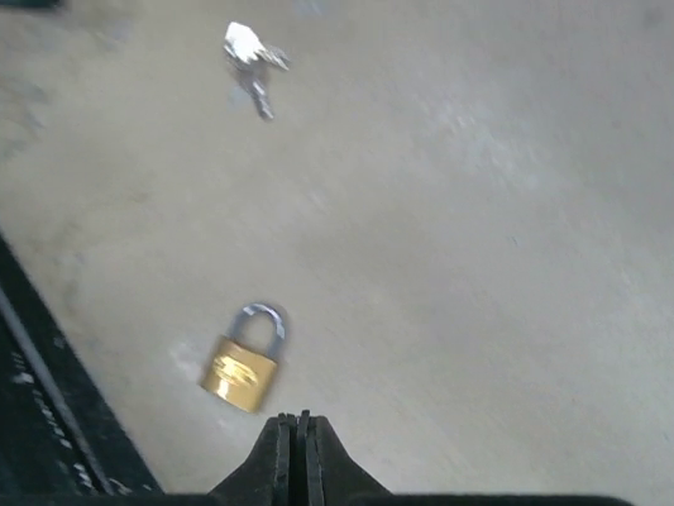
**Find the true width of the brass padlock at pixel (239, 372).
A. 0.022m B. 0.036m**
B. 0.036m

